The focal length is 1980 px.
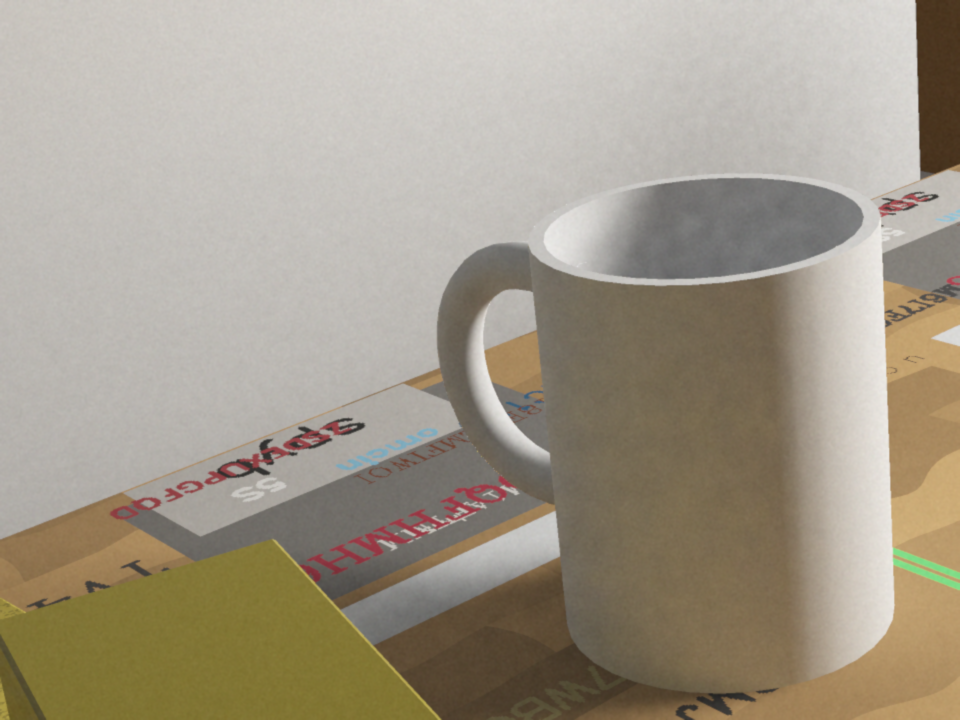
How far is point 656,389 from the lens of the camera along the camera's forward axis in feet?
1.154

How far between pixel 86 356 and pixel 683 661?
36.6 cm

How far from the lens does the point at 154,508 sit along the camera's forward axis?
1.564ft

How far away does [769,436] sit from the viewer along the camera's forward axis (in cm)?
35.3

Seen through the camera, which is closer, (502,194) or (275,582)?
(275,582)

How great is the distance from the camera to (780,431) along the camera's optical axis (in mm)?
353

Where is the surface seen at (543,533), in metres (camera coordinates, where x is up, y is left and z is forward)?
(-0.039, -0.014, 0.442)

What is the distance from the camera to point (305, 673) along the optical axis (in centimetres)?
25.7

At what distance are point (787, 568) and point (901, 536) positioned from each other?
2.68 inches

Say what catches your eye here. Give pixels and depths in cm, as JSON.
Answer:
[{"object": "mug", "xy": [700, 422], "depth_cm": 35.2}]

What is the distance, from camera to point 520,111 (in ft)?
2.577

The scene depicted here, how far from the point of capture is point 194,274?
708 millimetres

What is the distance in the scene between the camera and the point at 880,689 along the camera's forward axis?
1.205 ft

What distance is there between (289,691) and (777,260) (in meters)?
0.181

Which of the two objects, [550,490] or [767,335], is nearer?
[767,335]

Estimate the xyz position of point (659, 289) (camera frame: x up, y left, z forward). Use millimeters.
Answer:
(12, -31, 344)

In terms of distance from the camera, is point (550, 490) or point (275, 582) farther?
point (550, 490)

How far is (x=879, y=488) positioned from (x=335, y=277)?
15.71 inches
